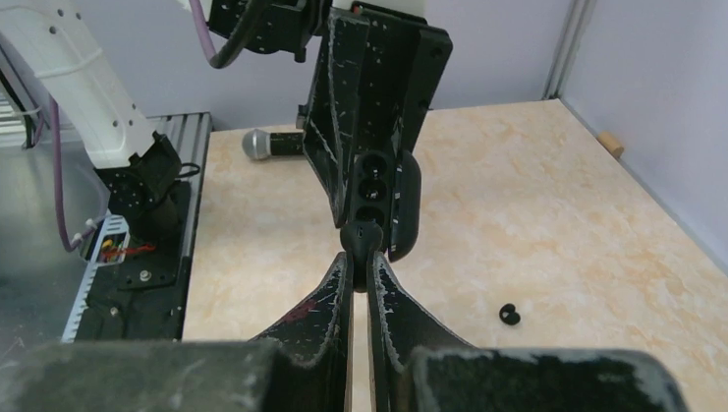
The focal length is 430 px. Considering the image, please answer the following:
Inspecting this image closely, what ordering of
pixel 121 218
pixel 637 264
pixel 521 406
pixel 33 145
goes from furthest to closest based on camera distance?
1. pixel 33 145
2. pixel 121 218
3. pixel 637 264
4. pixel 521 406

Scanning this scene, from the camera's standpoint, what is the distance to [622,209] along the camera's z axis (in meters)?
0.64

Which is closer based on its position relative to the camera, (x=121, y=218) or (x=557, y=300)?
(x=557, y=300)

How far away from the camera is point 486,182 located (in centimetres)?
69.0

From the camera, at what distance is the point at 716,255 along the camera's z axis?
58.9 centimetres

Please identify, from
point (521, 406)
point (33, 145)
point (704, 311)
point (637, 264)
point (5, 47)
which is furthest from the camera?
point (33, 145)

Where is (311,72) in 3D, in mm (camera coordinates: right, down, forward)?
(-99, -255, 812)

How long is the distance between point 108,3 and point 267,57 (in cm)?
25.7

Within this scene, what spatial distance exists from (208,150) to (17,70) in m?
0.34

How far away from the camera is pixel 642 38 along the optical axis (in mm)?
686

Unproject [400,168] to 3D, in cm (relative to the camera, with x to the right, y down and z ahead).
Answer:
(2.1, -2.1, 24.0)

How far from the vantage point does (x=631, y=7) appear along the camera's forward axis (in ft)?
2.29

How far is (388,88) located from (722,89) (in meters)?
0.56

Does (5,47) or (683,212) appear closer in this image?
(683,212)

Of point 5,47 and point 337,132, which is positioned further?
point 5,47

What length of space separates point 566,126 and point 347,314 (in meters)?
0.83

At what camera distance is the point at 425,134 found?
78.3 cm

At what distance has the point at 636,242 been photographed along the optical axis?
1.960 feet

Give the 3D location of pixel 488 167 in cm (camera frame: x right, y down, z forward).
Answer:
(21.2, -6.5, 71.5)

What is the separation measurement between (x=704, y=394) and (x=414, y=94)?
46.9 centimetres

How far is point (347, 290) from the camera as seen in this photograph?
108mm

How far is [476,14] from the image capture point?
2.588ft

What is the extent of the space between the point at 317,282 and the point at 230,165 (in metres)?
0.29
